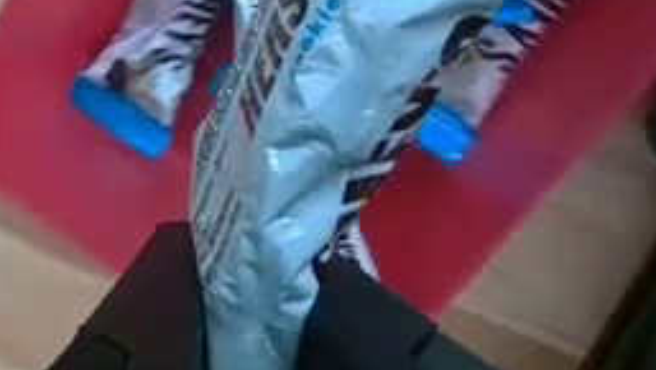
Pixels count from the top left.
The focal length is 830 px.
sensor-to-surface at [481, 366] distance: 73 mm
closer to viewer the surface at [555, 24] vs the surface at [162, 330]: The surface at [162, 330]
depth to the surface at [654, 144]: 231 mm
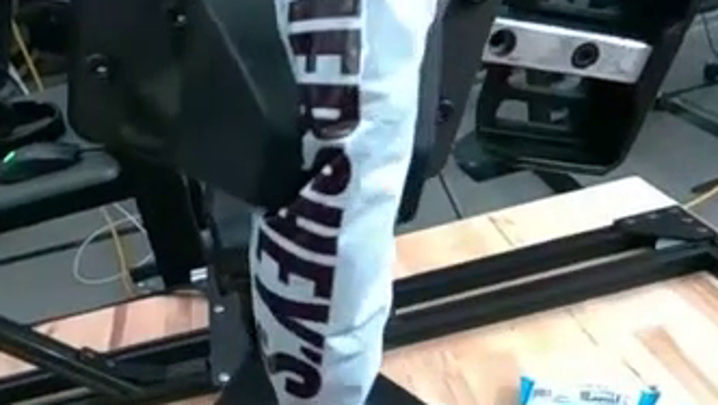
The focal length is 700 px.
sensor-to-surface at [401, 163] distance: 83 mm
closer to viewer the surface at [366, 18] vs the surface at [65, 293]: The surface at [366, 18]
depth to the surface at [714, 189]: 2398 mm
